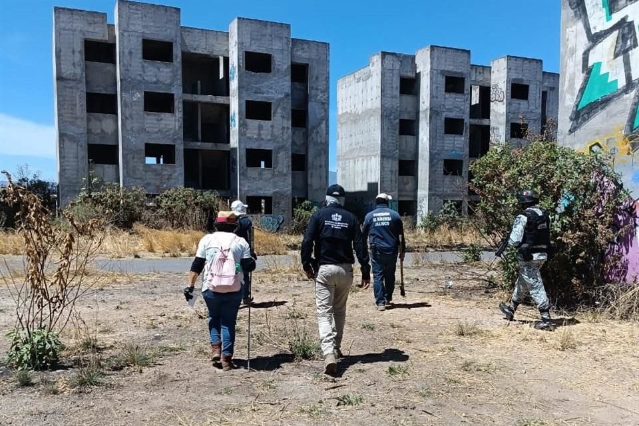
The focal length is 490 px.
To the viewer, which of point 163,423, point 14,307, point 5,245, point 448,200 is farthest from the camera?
point 448,200

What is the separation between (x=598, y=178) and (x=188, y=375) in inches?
275

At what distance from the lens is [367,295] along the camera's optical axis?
9.45m

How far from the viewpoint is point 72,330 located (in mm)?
6379

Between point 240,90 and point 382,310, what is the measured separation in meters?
23.7

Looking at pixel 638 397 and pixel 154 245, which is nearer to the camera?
pixel 638 397

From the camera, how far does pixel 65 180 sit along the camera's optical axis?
2639 centimetres

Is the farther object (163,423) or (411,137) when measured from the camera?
(411,137)

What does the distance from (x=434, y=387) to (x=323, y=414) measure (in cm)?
120

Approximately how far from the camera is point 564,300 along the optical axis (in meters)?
8.11

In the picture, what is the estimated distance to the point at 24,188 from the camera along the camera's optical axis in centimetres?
483

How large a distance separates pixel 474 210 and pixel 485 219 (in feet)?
0.86

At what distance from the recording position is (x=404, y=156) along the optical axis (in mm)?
35594

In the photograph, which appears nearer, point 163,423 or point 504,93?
point 163,423

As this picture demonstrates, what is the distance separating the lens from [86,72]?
90.4ft

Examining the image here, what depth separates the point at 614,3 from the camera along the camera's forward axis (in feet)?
26.9

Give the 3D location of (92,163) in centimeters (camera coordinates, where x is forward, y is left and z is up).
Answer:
(2753, 1283, 281)

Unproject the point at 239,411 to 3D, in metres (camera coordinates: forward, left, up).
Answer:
(3.98, 0.66, -1.62)

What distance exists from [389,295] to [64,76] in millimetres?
25172

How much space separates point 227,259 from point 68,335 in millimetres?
2794

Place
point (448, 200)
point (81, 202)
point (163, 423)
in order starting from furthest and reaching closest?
point (448, 200) → point (81, 202) → point (163, 423)

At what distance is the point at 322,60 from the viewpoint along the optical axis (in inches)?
1248

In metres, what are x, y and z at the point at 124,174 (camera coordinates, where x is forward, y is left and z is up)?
(26.92, 10.81, 2.12)
